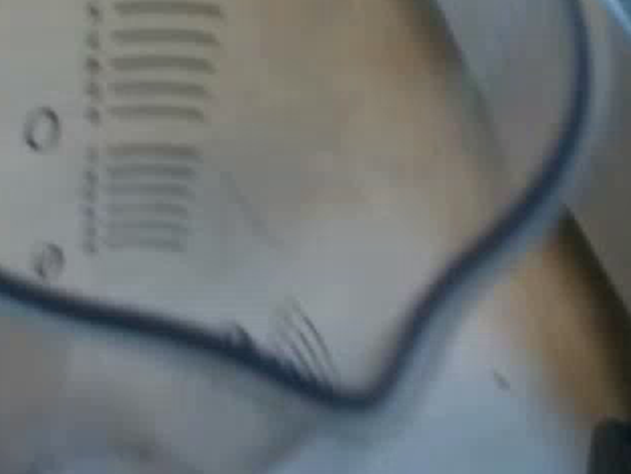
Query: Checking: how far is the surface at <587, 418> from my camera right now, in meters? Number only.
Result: 0.196
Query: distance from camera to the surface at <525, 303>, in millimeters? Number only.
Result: 207
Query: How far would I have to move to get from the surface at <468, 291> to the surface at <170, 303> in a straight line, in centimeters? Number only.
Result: 4.9
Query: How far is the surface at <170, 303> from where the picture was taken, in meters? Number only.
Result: 0.195
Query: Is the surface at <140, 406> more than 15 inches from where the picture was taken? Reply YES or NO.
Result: NO
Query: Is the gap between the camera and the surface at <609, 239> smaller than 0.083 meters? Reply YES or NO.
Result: NO
